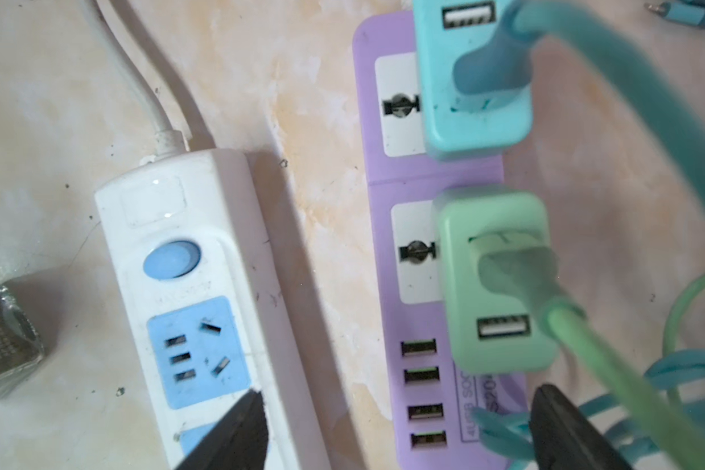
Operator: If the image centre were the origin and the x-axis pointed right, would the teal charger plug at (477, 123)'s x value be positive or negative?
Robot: positive
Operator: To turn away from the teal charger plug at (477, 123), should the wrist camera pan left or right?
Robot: left
